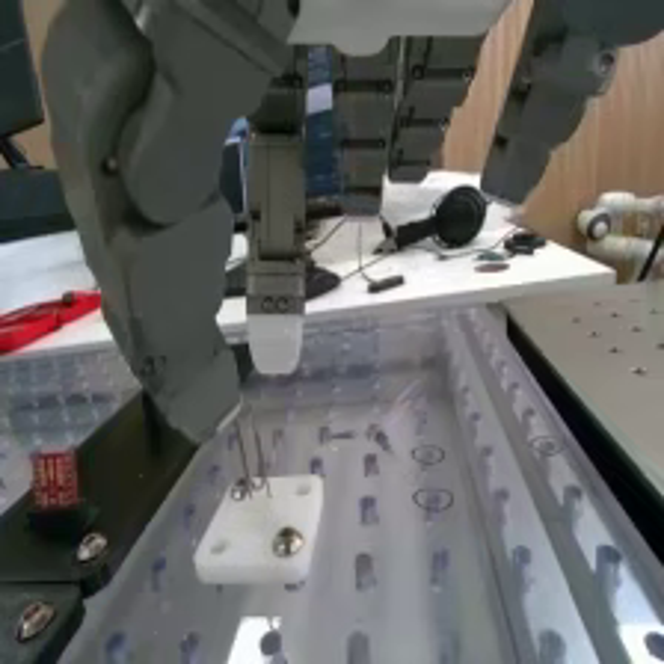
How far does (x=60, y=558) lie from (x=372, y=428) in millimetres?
132

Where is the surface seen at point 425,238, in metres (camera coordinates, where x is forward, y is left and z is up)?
(0.932, -0.204, 0.159)

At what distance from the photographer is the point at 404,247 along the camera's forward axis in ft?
3.139

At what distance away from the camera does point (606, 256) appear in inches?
84.23

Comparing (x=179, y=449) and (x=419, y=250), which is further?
(x=419, y=250)

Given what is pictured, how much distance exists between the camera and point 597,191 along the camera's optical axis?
7.533 feet

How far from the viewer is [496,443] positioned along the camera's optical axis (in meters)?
0.174

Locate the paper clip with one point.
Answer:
[256, 463]

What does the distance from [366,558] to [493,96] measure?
94.92 inches

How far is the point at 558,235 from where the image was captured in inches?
89.33

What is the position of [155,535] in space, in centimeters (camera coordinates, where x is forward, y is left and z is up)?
(15.7, 7.0, -6.0)

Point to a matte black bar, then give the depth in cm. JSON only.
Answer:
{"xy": [111, 481], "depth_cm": 18.2}

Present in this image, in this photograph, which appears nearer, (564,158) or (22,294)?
(22,294)

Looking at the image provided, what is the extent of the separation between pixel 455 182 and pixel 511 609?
0.962 metres

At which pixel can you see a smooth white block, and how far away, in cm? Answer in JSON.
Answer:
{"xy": [256, 538], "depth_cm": 13.9}

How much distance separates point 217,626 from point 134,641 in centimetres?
2.5

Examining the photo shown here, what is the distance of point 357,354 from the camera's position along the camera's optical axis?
0.286m

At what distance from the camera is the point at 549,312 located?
0.969 ft

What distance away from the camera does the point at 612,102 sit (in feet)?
7.203

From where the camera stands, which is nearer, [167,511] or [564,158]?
[167,511]
